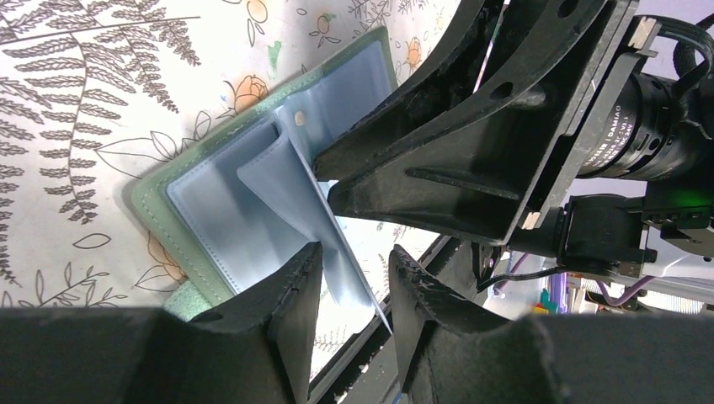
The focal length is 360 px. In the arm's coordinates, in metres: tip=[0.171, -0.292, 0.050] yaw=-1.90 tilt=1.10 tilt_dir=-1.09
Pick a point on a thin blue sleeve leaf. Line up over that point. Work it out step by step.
Thin blue sleeve leaf: at (286, 185)
Spot straight below the gripper: (289, 237)
Error right in the picture ≈ -0.010 m
Error up in the picture ≈ 0.026 m
Picture right, in the arm's axes = (cos(yaw), sin(yaw)) = (cos(-1.90), sin(-1.90)) = (-0.323, -0.946)
Picture up, in the arm's axes = (-sin(yaw), cos(yaw)) = (0.946, -0.323)
Move = error right * picture right + error up * picture up = -0.010 * (-0.323, -0.946) + 0.026 * (0.946, -0.323) = (0.028, 0.001) m
Goal = tip + move = (0.171, -0.292) + (0.028, 0.001) = (0.199, -0.291) m
Distance to move = sqrt(0.028^2 + 0.001^2) = 0.028 m
Already lined up (within 0.02 m)? 0.028 >= 0.02, so no
